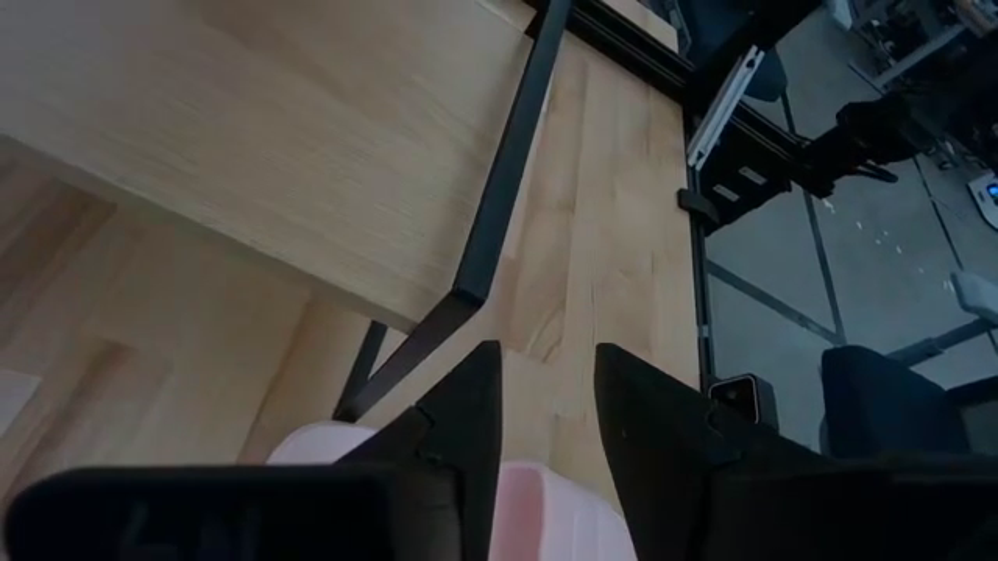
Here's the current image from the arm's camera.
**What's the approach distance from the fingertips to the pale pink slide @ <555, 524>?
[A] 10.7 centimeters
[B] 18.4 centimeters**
A

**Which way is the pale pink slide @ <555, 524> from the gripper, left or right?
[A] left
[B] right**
B

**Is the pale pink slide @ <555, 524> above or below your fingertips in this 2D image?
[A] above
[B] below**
B

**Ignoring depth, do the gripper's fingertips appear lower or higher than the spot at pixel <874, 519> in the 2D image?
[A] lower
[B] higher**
B

